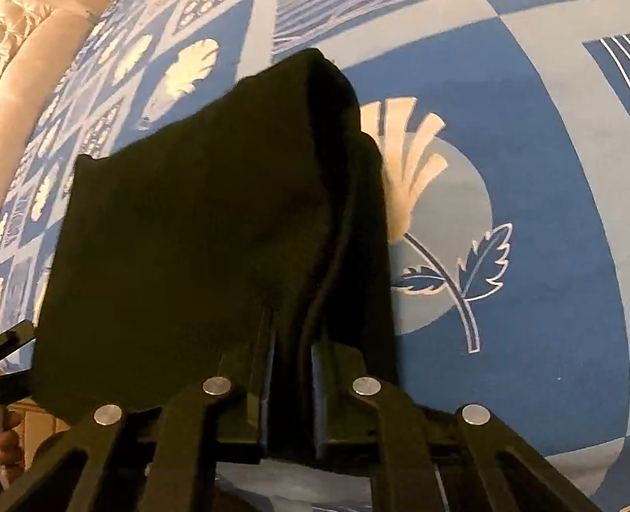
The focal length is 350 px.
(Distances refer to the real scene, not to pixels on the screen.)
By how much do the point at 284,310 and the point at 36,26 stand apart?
70.71 inches

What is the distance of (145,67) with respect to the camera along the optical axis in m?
0.467

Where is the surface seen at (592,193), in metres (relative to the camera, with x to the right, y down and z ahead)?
(0.126, -0.025, 0.120)

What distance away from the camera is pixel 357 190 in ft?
0.465

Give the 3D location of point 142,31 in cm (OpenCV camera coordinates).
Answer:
(-38.5, -50.2, 60.4)

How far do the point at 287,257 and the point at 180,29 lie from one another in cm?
52.8

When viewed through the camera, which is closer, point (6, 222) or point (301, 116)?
point (301, 116)

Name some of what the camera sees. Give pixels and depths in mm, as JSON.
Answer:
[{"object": "bedspread", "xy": [550, 144], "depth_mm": 137}, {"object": "pants", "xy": [206, 231], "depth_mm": 162}]

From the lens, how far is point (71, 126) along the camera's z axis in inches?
24.76

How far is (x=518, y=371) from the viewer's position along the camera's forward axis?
0.396ft

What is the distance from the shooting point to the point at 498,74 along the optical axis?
0.159 meters

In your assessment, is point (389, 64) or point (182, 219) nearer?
point (182, 219)

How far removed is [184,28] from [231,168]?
1.534 feet

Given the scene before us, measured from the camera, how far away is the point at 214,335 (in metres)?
0.150

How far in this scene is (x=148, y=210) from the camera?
188 mm

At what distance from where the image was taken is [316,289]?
0.123m

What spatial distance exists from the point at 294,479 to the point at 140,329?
0.116 meters

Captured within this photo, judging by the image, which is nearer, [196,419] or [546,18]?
[196,419]
